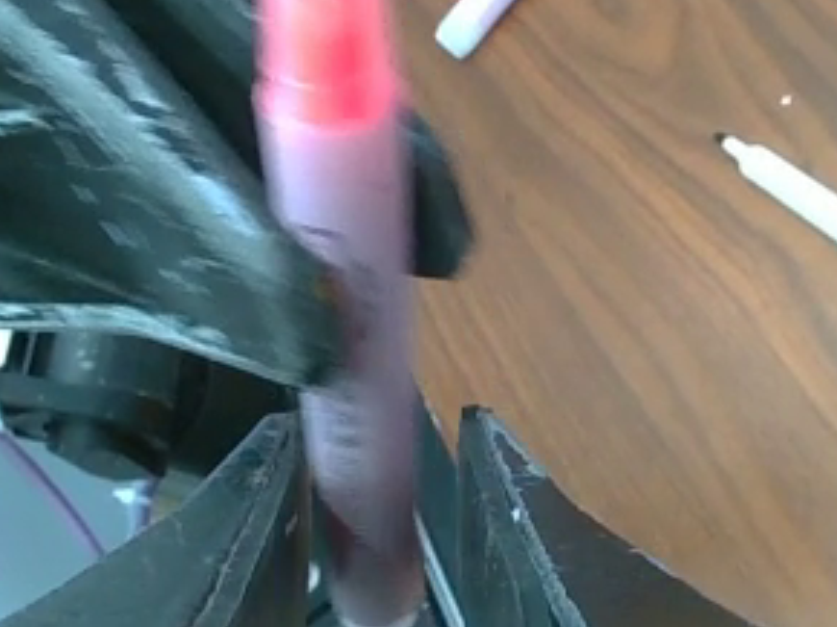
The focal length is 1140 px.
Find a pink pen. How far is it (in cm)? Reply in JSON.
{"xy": [339, 171], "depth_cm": 9.0}
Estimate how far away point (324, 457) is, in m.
0.117
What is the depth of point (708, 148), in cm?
44.8
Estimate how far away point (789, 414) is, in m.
0.387
